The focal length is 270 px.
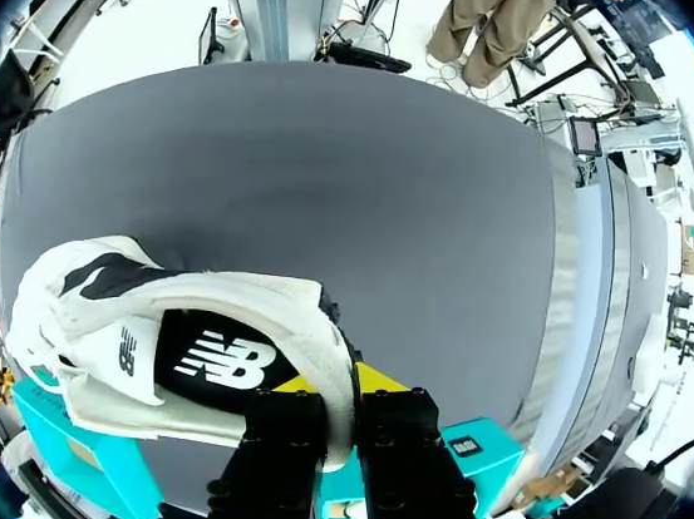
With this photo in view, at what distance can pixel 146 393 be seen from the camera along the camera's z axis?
82mm

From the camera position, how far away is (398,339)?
1.314ft

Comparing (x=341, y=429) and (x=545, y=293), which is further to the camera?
(x=545, y=293)

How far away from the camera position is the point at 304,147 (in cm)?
36.5

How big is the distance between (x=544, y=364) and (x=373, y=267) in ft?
1.66

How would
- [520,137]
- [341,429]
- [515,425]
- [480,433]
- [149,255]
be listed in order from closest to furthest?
[341,429] → [149,255] → [480,433] → [520,137] → [515,425]

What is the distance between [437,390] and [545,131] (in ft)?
5.53

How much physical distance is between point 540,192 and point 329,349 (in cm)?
58.1

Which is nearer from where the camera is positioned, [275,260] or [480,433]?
[275,260]

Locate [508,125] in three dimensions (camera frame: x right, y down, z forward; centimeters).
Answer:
(34.1, -28.2, 43.0)

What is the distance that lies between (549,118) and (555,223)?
1300 millimetres

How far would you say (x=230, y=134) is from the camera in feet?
1.13

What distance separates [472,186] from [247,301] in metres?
0.44

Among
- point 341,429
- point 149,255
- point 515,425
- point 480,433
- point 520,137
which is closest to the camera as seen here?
point 341,429

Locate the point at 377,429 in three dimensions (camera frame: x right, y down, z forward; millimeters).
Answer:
(10, 53, 70)

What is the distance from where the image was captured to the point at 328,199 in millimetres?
374

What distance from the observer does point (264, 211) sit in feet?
1.18

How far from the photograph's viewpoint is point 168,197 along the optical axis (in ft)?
1.09

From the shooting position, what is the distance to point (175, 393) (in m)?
0.10

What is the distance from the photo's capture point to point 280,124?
357 millimetres

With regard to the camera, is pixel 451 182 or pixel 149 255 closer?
pixel 149 255

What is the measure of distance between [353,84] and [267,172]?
0.683 feet

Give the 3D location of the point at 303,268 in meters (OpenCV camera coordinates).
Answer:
(-0.062, 0.013, 0.372)
